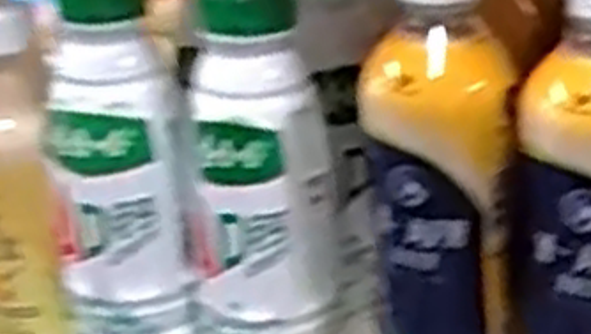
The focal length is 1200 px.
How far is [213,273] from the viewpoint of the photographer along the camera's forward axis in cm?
53.7

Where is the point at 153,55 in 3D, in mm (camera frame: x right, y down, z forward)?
(-62, -48, 532)

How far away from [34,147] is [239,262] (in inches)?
4.21

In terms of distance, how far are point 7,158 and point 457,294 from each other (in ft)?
0.692

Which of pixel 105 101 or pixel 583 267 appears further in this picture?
pixel 105 101

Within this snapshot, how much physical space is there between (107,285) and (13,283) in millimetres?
56

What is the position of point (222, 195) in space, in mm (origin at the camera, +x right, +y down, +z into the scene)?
(-31, 12, 510)

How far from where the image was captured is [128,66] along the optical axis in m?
0.523

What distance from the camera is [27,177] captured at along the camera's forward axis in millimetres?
543

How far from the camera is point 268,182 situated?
494 millimetres

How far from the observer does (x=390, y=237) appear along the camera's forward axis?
475 millimetres

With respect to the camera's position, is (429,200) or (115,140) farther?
(115,140)

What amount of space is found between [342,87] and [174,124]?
8.3cm

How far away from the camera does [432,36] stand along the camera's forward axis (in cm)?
45.3

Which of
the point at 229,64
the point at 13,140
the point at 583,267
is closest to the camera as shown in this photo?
the point at 583,267

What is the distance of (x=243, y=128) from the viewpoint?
1.621 feet

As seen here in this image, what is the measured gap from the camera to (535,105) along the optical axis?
442 millimetres

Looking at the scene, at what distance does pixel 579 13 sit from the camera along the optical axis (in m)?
0.414

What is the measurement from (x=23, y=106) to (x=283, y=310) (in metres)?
0.146

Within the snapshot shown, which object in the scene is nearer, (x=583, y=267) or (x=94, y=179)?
(x=583, y=267)

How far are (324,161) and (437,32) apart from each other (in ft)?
0.321

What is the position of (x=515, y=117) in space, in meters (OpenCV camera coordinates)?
(0.083, -0.019, 0.448)

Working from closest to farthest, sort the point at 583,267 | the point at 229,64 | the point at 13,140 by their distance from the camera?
the point at 583,267, the point at 229,64, the point at 13,140
